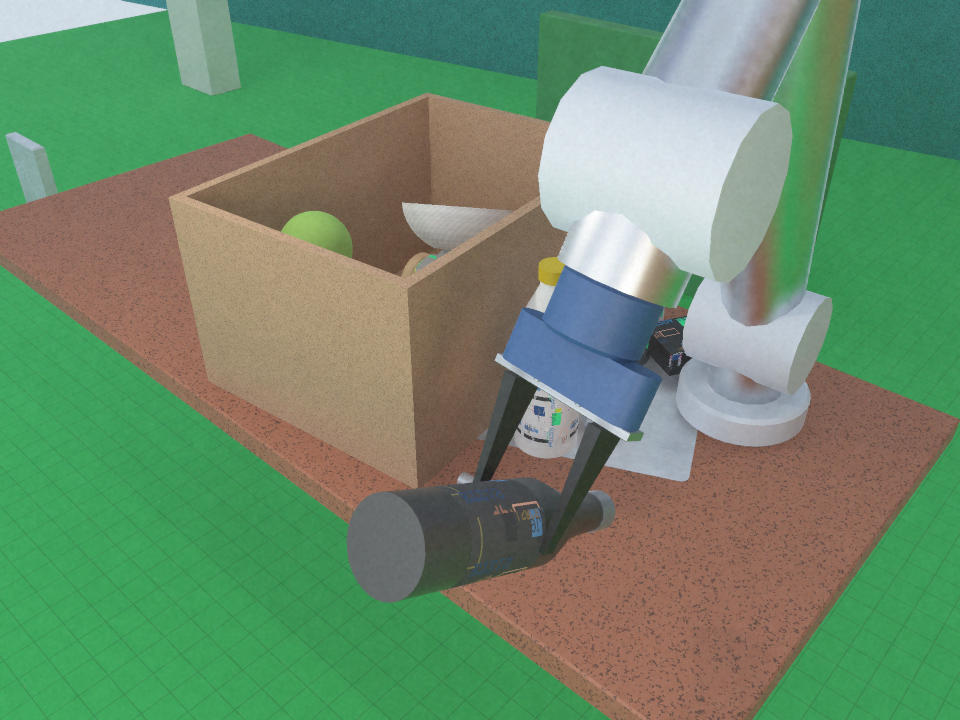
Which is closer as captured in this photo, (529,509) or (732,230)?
(732,230)

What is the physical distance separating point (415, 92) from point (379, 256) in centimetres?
290.9

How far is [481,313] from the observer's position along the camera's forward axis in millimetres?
805

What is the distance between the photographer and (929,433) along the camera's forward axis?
891mm

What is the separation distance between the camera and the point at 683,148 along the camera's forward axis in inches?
17.83

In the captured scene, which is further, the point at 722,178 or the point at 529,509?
the point at 529,509

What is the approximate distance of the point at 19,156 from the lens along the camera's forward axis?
2.28 metres

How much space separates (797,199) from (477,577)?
1.411 feet

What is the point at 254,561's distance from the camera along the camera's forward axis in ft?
5.19

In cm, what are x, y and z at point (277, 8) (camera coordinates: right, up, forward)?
(-108.4, 188.1, 463.1)

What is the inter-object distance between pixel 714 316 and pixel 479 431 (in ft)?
0.85

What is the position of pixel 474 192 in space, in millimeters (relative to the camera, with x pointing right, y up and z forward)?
(-7, 217, 1120)

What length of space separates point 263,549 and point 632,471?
973 millimetres

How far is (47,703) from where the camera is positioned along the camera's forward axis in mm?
1343

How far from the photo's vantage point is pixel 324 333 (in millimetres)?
790

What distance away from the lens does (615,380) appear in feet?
1.66

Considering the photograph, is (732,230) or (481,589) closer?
(732,230)
